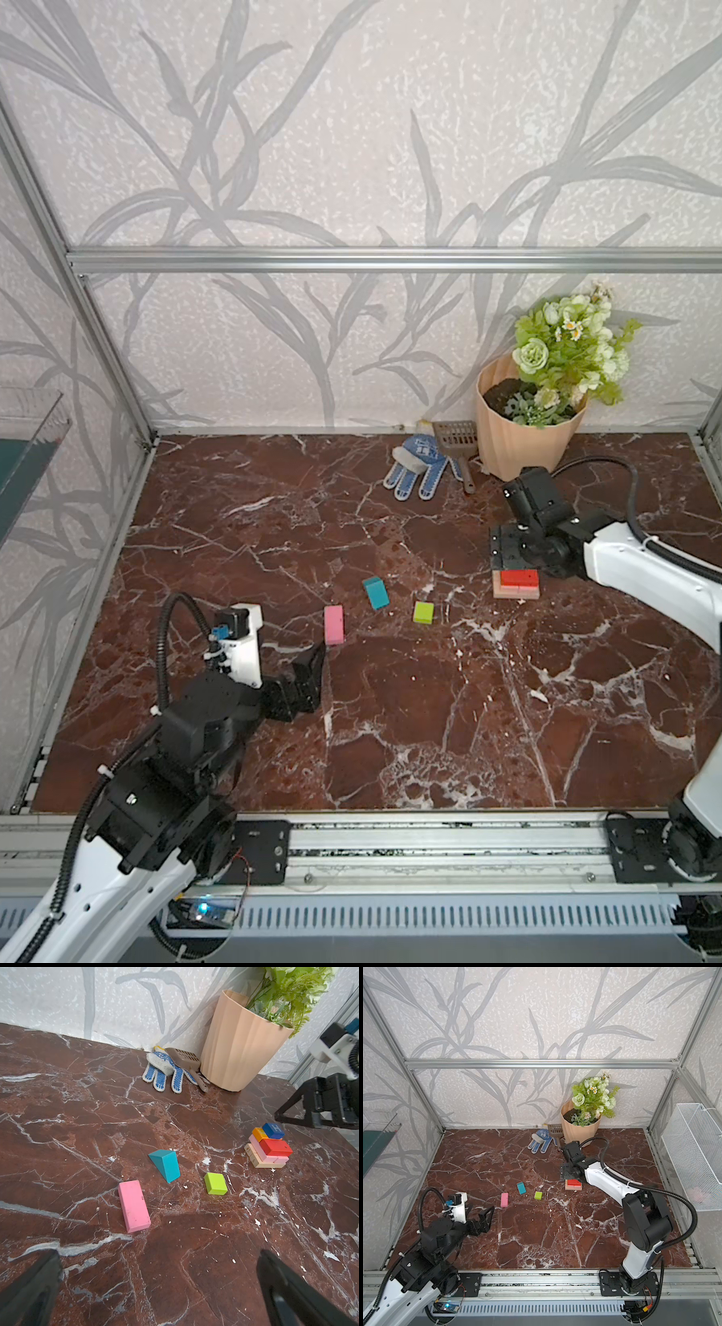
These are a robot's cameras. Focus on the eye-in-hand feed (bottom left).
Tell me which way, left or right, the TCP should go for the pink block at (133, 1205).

Left.

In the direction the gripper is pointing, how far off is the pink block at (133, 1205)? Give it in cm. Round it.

Approx. 14 centimetres.

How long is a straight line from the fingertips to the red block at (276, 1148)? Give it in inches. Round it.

Approx. 15 inches.

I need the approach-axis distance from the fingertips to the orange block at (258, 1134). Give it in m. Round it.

Approx. 0.32 metres.

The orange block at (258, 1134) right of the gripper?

Yes.

